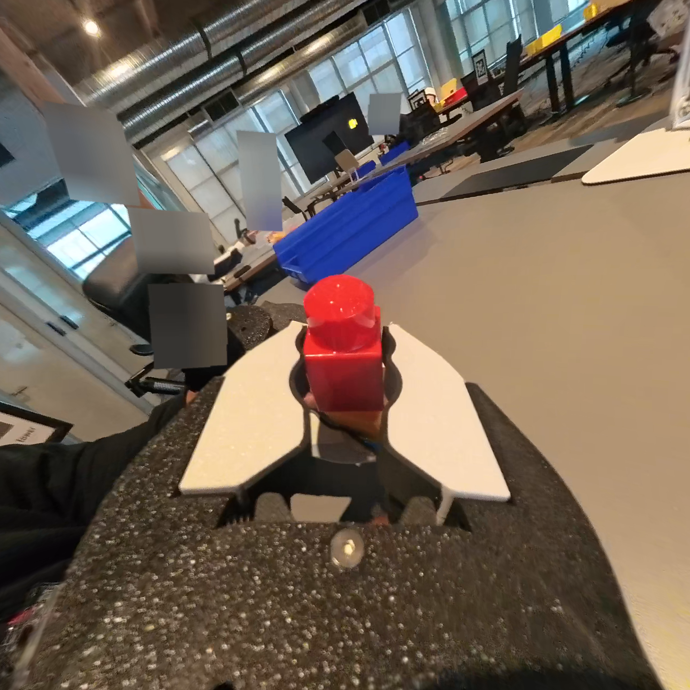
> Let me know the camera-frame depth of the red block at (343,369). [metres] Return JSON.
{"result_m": 0.11}
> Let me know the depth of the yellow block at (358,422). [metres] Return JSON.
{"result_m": 0.15}
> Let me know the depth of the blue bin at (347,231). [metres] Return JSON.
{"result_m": 0.56}
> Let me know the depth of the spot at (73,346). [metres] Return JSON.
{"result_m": 2.57}
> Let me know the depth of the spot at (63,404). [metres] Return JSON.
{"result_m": 2.21}
